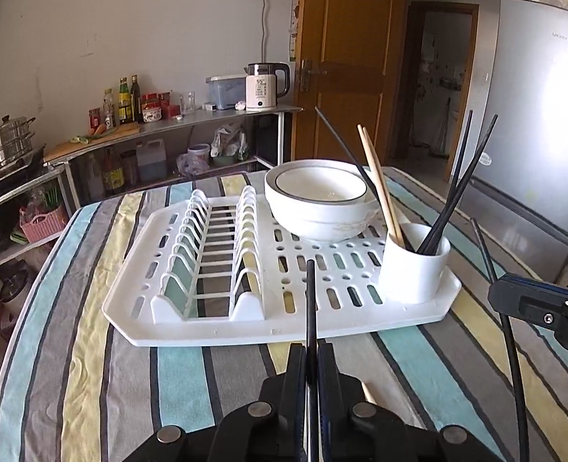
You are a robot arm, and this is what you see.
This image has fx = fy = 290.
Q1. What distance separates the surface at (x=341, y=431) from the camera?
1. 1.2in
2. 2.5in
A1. 2

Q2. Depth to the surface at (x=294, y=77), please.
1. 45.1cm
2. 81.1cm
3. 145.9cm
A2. 3

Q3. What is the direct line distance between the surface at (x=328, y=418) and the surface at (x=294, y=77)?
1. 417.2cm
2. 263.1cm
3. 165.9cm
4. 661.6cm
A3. 3

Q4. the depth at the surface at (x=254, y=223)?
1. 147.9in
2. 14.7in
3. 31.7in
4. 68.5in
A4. 2

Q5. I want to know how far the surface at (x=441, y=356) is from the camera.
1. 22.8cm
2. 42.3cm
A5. 1

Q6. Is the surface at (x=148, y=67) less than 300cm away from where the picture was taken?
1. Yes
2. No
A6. 1

